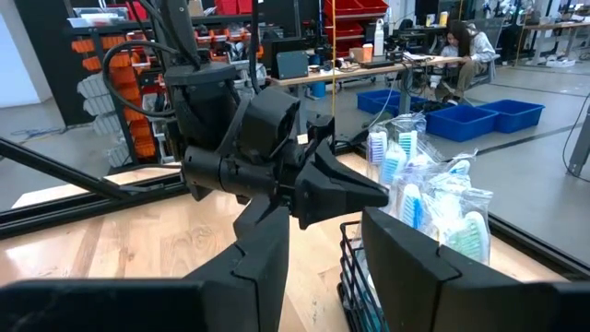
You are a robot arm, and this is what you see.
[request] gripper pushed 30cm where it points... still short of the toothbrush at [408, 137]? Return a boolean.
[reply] false
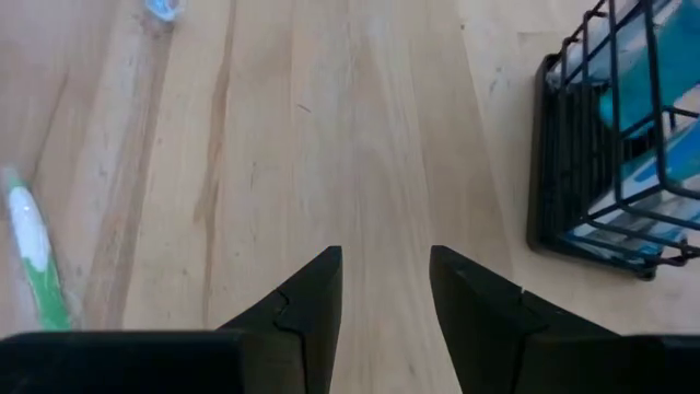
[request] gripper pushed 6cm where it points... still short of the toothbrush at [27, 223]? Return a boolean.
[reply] true
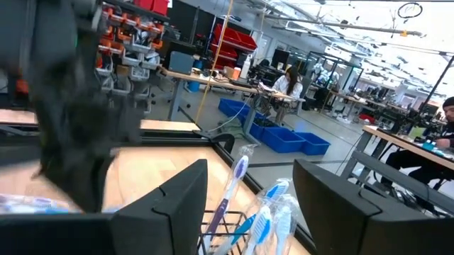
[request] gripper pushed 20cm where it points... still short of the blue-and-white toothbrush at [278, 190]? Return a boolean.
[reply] false
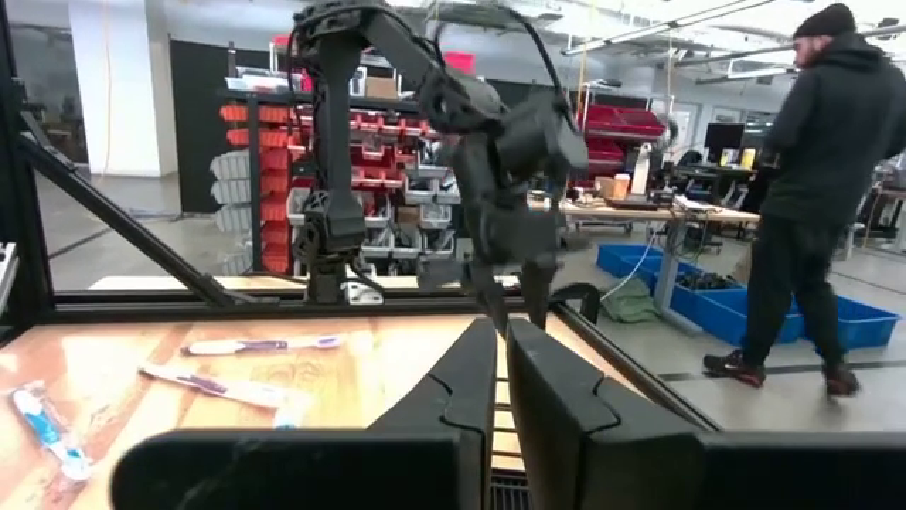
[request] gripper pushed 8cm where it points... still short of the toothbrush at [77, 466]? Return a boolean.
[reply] true
